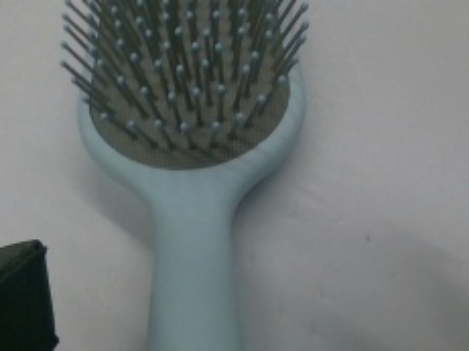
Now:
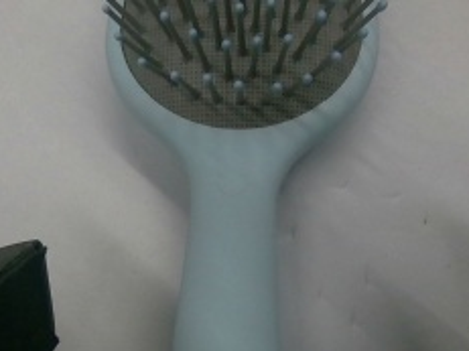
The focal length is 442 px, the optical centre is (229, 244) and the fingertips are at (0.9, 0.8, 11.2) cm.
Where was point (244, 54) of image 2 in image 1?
[191, 109]
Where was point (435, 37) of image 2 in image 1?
[354, 92]
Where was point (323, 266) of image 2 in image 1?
[282, 286]
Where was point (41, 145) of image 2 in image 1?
[23, 206]
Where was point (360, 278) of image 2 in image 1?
[316, 294]
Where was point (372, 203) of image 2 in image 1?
[319, 228]
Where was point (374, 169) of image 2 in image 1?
[318, 199]
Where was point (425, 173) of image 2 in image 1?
[363, 199]
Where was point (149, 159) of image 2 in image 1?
[120, 209]
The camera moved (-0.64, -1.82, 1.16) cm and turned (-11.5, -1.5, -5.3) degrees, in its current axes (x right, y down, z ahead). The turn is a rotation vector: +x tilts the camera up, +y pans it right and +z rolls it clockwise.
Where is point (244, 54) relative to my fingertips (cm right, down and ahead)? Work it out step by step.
In image 1: (191, 109)
Lens distortion: small
With the camera's turn undone = (191, 109) rotated by (11.5, 1.5, 5.3) degrees = (218, 2)
Disparity in y = 2 − 54 = -52 px
Pixels from centre = 2 − 244 = -242 px
Depth = (focal length × move down − pixels from centre × move ahead) ÷ disparity = (442 × (-1.82) − (-242) × 1.16) ÷ (-52) = (-804.44 − (-280.72)) ÷ (-52) = -523.72 ÷ (-52) = 10.1 cm
Right of the camera = (x − centre x) × depth ÷ focal length = (244 − 229) × 10.1 ÷ 442 = 0.3 cm
Down from the camera = (y − centre y) × depth ÷ focal length = (54 − 244) × 10.1 ÷ 442 = -4.3 cm
Offset = (right, down, depth) − fingertips = (0.3, -4.3, 10.1) − (0.9, 0.8, 11.2) = (-0.6, -5.1, -1.1) cm
Between the fingers? no
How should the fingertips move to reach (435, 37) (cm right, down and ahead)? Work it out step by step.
In image 1: (354, 92)
Lens distortion: small
With the camera's turn undone = (354, 92) rotated by (11.5, 1.5, 5.3) degrees = (398, -3)
Disparity in y = -3 − 37 = -40 px
Pixels from centre = -3 − 244 = -247 px
Depth = (focal length × move down − pixels from centre × move ahead) ÷ disparity = (442 × (-1.82) − (-247) × 1.16) ÷ (-40) = (-804.44 − (-286.52)) ÷ (-40) = -517.92 ÷ (-40) = 12.9 cm
Right of the camera = (x − centre x) × depth ÷ focal length = (435 − 229) × 12.9 ÷ 442 = 6.0 cm
Down from the camera = (y − centre y) × depth ÷ focal length = (37 − 244) × 12.9 ÷ 442 = -6.0 cm
Offset = (right, down, depth) − fingertips = (6.0, -6.0, 12.9) − (0.9, 0.8, 11.2) = (5.1, -6.8, 1.7) cm
Between the fingers? no
